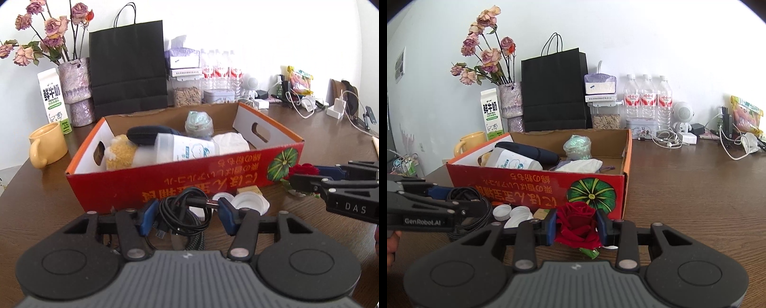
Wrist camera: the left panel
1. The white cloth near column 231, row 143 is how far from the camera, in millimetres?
312 mm
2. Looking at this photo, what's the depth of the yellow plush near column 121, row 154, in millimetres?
245 mm
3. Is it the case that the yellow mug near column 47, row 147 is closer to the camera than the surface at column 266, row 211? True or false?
false
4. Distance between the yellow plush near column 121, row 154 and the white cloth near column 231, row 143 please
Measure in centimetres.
18.8 cm
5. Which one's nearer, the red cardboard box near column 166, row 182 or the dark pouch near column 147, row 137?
the red cardboard box
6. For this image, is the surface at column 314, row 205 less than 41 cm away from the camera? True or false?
true
